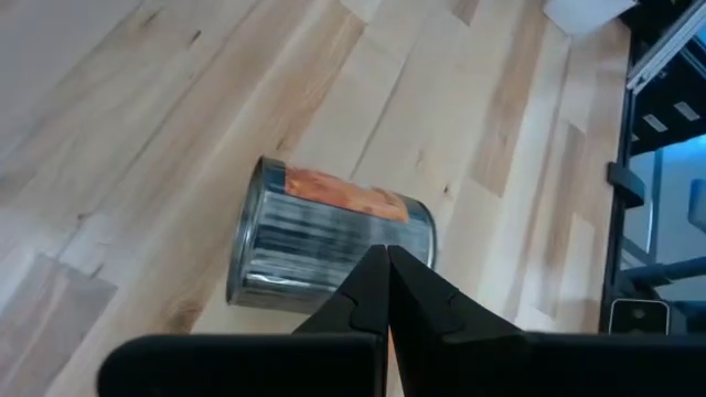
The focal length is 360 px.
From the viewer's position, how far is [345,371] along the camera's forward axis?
0.036 meters

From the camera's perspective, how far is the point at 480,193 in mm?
332

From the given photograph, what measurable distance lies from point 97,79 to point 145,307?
0.145m

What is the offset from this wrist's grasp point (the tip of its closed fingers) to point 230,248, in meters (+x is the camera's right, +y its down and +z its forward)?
(-0.092, 0.011, 0.122)

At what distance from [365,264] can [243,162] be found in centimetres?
18.3

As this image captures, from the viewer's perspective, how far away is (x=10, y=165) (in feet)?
0.639

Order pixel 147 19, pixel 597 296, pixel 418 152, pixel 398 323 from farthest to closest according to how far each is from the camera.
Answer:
pixel 597 296
pixel 418 152
pixel 147 19
pixel 398 323

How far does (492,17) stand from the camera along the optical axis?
0.411 metres

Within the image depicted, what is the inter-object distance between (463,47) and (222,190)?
0.290 meters

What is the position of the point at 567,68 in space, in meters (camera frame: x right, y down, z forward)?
(0.269, -0.169, 0.449)

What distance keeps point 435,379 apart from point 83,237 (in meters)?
0.218

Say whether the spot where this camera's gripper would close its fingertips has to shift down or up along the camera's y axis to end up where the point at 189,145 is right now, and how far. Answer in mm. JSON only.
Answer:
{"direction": "up", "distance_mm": 57}

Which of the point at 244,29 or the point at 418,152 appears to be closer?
the point at 244,29

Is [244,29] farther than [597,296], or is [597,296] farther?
[597,296]

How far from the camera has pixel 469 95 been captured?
35.9cm

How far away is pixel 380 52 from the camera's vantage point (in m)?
0.326

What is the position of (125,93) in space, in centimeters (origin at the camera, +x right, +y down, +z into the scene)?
(-14.9, -7.0, 22.8)

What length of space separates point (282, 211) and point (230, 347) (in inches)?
5.21

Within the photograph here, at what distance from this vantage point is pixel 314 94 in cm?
28.6

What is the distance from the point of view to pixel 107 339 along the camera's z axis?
7.62 inches

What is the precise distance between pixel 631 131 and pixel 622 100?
0.048m

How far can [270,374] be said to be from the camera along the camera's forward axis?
3.6 cm

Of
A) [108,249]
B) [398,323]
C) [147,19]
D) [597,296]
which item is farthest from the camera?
[597,296]

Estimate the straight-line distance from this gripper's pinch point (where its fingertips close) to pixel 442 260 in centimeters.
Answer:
19.9

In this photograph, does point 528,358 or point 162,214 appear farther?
point 162,214

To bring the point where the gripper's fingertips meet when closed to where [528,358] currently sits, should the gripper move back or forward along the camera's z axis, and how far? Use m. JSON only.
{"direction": "back", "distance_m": 0.074}

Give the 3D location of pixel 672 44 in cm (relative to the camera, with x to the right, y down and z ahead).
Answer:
(43.9, -21.9, 49.0)
